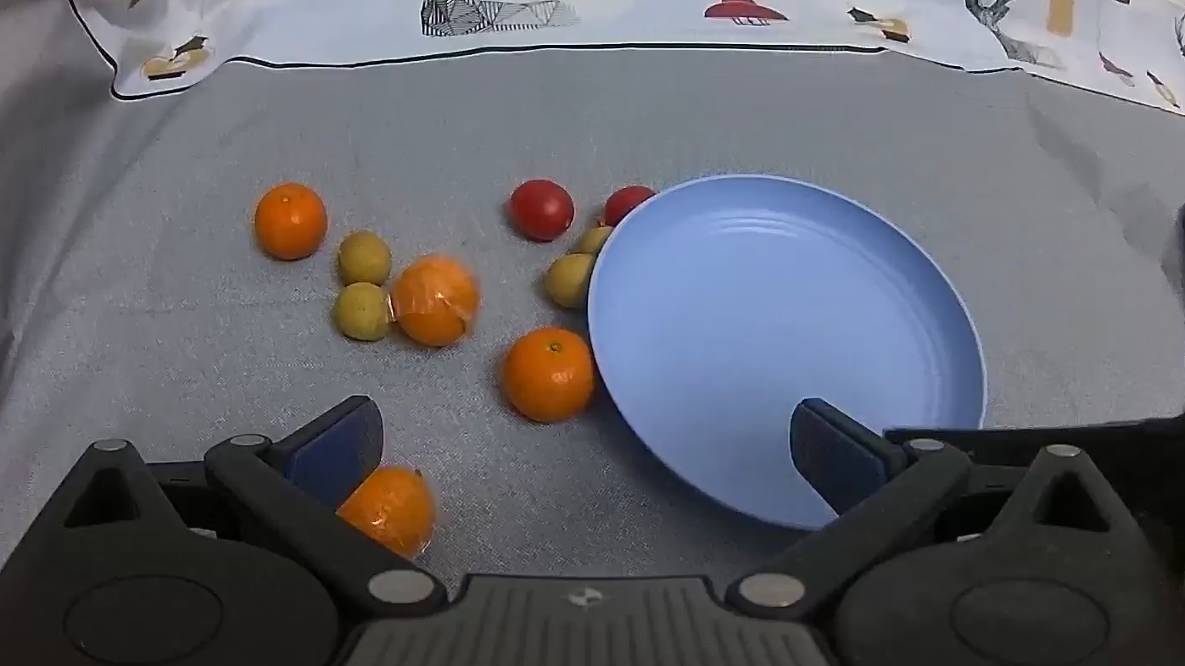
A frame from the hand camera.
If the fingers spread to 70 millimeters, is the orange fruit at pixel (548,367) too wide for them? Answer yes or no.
no

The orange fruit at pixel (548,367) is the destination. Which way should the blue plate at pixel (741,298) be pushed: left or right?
left

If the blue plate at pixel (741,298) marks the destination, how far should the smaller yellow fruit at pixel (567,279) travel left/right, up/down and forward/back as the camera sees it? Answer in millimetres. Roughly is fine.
85 millimeters right, then 10 millimeters down, then 6 millimeters forward

